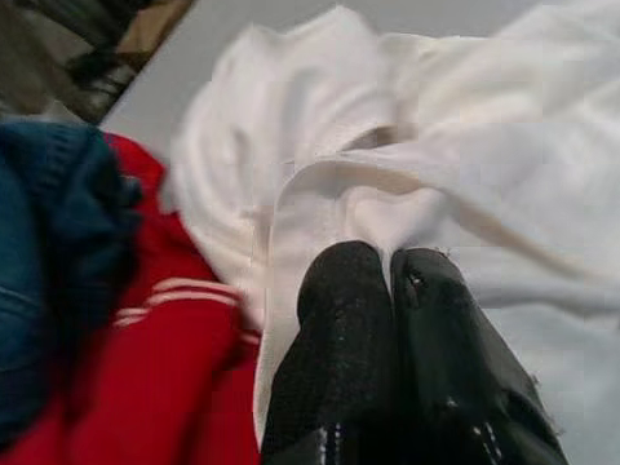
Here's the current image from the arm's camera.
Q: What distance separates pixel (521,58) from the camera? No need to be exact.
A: approx. 20 centimetres
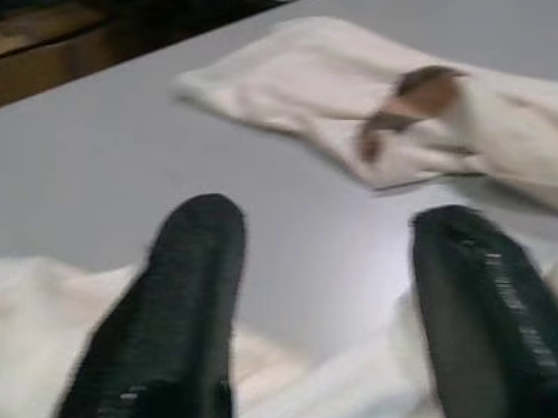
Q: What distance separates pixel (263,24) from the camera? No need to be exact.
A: approx. 82 centimetres
